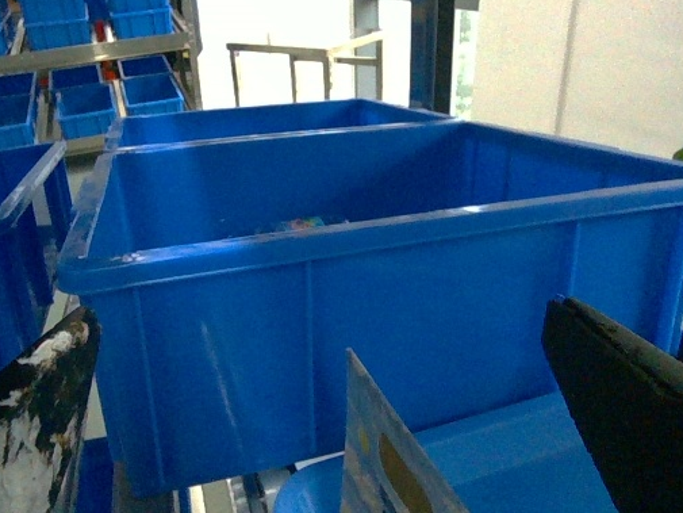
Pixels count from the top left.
In the left-right direction, the blue bin located at (476, 222) is displaced from the claw by 11.9 cm to the right.
The blue bin located at (476, 222) lies ahead of the gripper tips, along the gripper axis, by 21.7 cm.
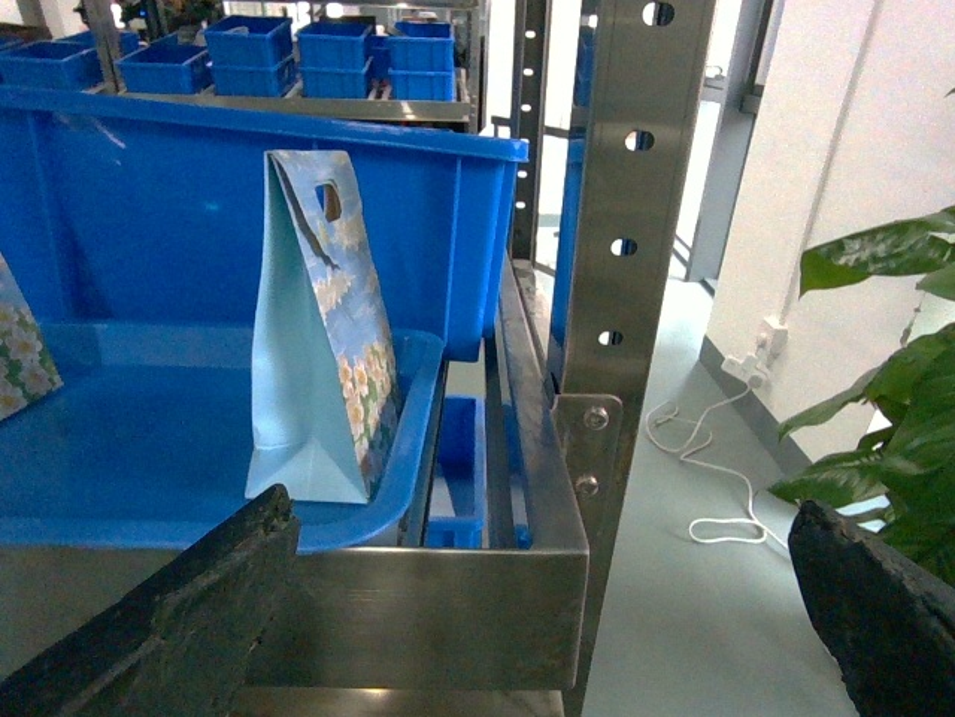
In the left-right direction, the flower gift bag located at (326, 402) is displaced from the claw by 8.5 cm to the left.
The flower gift bag located at (326, 402) lies ahead of the gripper tips, along the gripper axis, by 14.6 cm.
